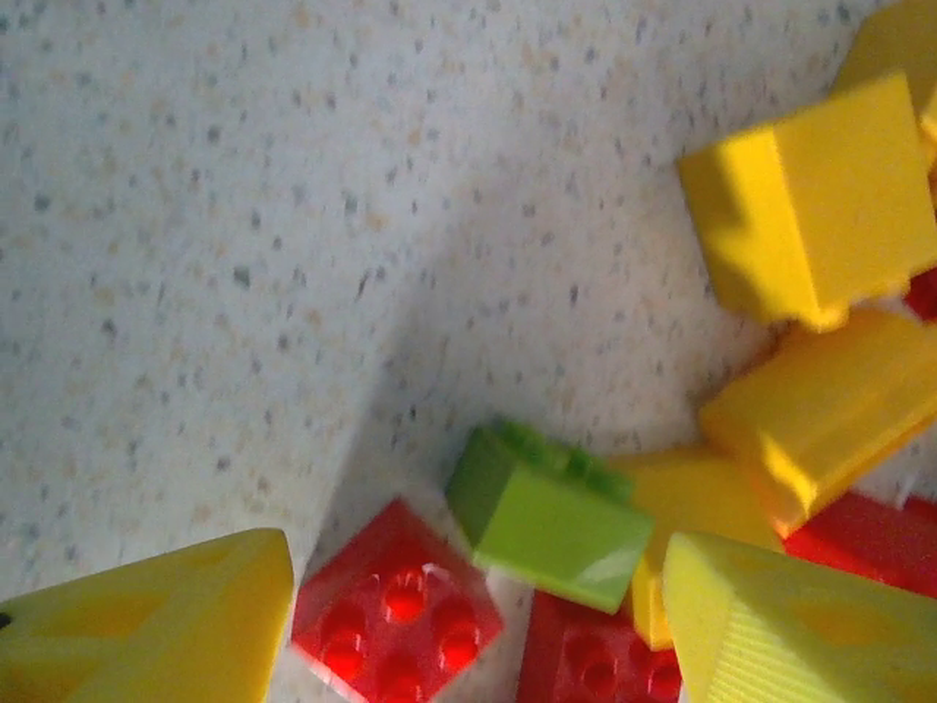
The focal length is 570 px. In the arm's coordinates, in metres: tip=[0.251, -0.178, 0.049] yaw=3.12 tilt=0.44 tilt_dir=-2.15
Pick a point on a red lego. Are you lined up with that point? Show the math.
Red lego: pixel (396, 615)
Spot straight below the gripper: (456, 522)
Gap right in the image ~ -0.012 m
Gap up in the image ~ -0.018 m
Image right, in the arm's axes = (cos(yaw), sin(yaw)) = (cos(3.12), sin(3.12)) = (-1.000, 0.022)
Image up, in the arm's axes = (-sin(yaw), cos(yaw)) = (-0.022, -1.000)
Move = gap right * image right + gap up * image up = -0.012 * (-1.000, 0.022) + (-0.018) * (-0.022, -1.000) = (0.012, 0.018) m
New position = tip + move = (0.251, -0.178) + (0.012, 0.018) = (0.263, -0.160) m
Length of the move = sqrt(0.012**2 + 0.018**2) = 0.022 m
Lined up (within 0.02 m)? 0.022 >= 0.02, so no
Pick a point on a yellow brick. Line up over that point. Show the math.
Yellow brick: pixel (811, 201)
Spot straight below the gripper: (456, 522)
Gap right in the image ~ 0.067 m
Gap up in the image ~ 0.061 m
Image right, in the arm's axes = (cos(yaw), sin(yaw)) = (cos(3.12), sin(3.12)) = (-1.000, 0.022)
Image up, in the arm's axes = (-sin(yaw), cos(yaw)) = (-0.022, -1.000)
Move = gap right * image right + gap up * image up = 0.067 * (-1.000, 0.022) + 0.061 * (-0.022, -1.000) = (-0.068, -0.060) m
New position = tip + move = (0.251, -0.178) + (-0.068, -0.060) = (0.183, -0.238) m
Length of the move = sqrt((-0.068)**2 + (-0.060)**2) = 0.091 m
Lined up already (within 0.02 m)? 0.091 >= 0.02, so no
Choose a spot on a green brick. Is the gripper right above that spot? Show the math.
Green brick: pixel (542, 511)
Spot straight below the gripper: (456, 522)
Gap right in the image ~ 0.014 m
Gap up in the image ~ 0.004 m
Image right, in the arm's axes = (cos(yaw), sin(yaw)) = (cos(3.12), sin(3.12)) = (-1.000, 0.022)
Image up, in the arm's axes = (-sin(yaw), cos(yaw)) = (-0.022, -1.000)
Move = gap right * image right + gap up * image up = 0.014 * (-1.000, 0.022) + 0.004 * (-0.022, -1.000) = (-0.014, -0.004) m
New position = tip + move = (0.251, -0.178) + (-0.014, -0.004) = (0.237, -0.182) m
Length of the move = sqrt((-0.014)**2 + (-0.004)**2) = 0.015 m
Lined up (within 0.02 m)? 0.015 < 0.02, so yes
